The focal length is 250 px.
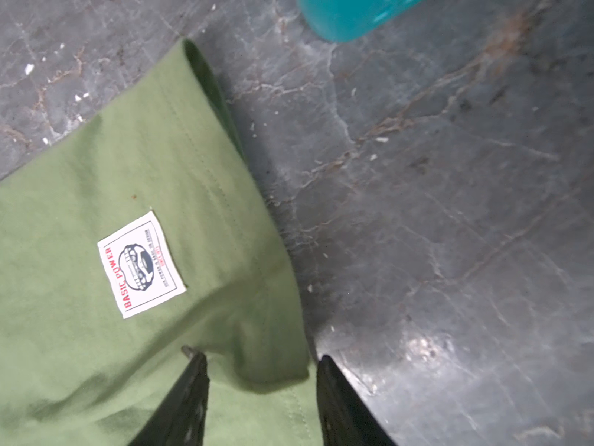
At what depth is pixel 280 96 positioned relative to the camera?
0.110 metres

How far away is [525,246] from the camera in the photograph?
10.7cm

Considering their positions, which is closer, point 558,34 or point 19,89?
point 558,34

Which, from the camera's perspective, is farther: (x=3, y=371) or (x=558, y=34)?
(x=3, y=371)

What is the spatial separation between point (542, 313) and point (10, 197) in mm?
261

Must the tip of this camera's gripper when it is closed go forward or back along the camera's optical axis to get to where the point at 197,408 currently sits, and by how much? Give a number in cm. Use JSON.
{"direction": "back", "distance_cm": 1.7}

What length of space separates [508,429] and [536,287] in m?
0.056

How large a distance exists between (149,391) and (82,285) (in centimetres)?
6.3

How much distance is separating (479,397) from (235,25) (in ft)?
0.596

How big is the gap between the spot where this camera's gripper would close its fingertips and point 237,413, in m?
0.051

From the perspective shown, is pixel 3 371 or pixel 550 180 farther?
pixel 3 371

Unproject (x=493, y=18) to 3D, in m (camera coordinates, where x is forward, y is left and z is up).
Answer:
(0.101, -0.071, 0.070)

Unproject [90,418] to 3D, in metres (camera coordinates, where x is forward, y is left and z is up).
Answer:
(0.124, 0.114, -0.101)

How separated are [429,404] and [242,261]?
0.099 m

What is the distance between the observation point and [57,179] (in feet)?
0.385

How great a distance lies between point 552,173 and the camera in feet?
0.341

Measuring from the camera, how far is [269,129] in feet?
0.367

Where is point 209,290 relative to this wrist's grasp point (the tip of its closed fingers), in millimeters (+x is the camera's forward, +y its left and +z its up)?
(21, 29, 20)

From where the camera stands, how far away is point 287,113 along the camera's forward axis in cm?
11.0

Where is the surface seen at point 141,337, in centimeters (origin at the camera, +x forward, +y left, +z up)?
(12.0, 8.1, -5.5)

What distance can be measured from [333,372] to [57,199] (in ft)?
0.508

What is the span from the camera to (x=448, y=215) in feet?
0.355

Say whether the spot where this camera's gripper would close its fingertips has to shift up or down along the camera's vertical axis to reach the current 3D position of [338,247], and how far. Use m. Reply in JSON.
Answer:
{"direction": "up", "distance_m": 0.040}

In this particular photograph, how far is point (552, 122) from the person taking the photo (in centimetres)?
10.3

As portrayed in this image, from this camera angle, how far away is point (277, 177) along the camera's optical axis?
113 millimetres
